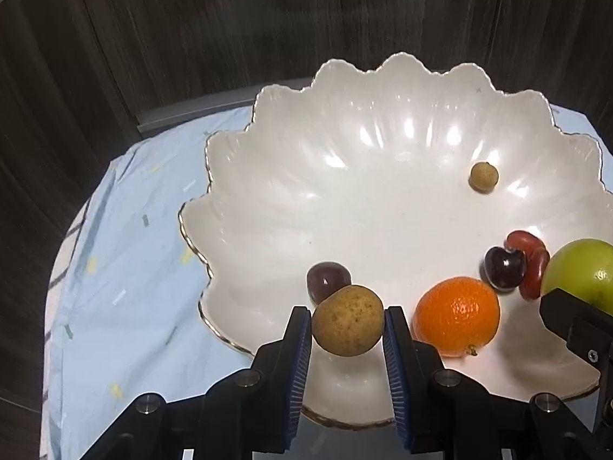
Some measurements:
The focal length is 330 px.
Rotate the picture 90 degrees anticlockwise: which edge, bottom or top, is the light blue cloth located at [129, 334] now closer to?

bottom

If the light blue cloth located at [129, 334] were slid sideways to the farther side edge of the photo, which edge would it reach, right or left?

right

If the dark cherry located at [324, 278] were perfectly sharp in this shot, would any blur on the small tan fruit located at [349, 319] come from it being behind the focus or in front of the focus?

in front of the focus

In the camera's view, which way would the small tan fruit located at [349, 319] need to slide to line up with the green fruit located at [586, 268]: left or right?

right

Suppose the picture is rotated 270 degrees clockwise. Is the green fruit located at [586, 268] then in the bottom or top half?

top

